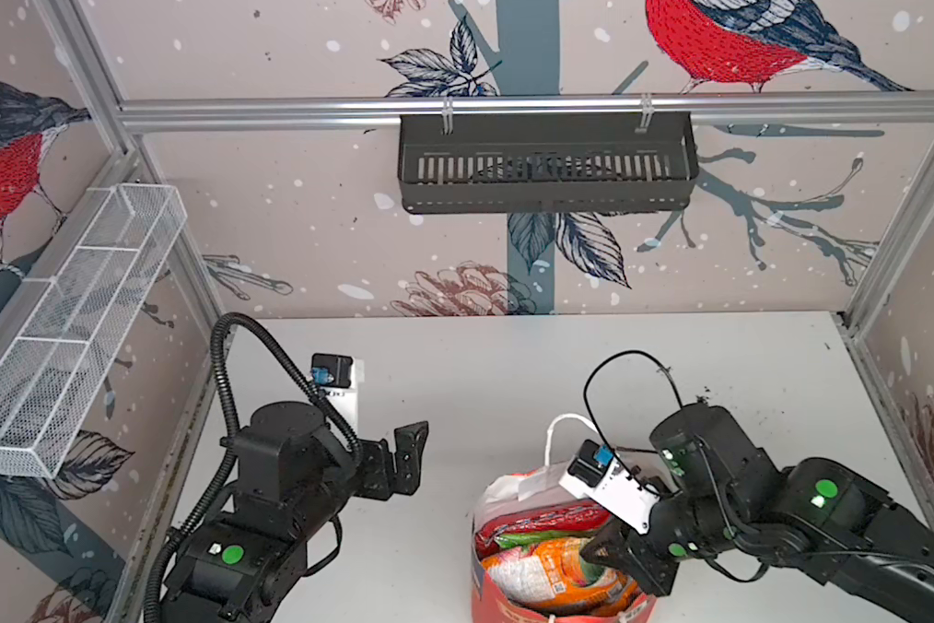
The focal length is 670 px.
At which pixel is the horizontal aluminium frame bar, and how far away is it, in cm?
(554, 123), 93.2 cm
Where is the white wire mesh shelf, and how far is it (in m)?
(64, 357), 0.773 m
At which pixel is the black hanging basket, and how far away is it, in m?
(519, 164), 1.077 m
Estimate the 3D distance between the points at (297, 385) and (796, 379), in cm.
87.8
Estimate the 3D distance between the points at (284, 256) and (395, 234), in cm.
20.7
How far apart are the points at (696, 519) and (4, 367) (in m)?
0.72
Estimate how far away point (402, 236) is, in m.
1.15
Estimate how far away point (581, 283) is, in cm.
122.8
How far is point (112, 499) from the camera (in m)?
0.97
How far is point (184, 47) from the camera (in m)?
0.90
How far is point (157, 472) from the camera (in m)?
1.09
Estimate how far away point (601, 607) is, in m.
0.74
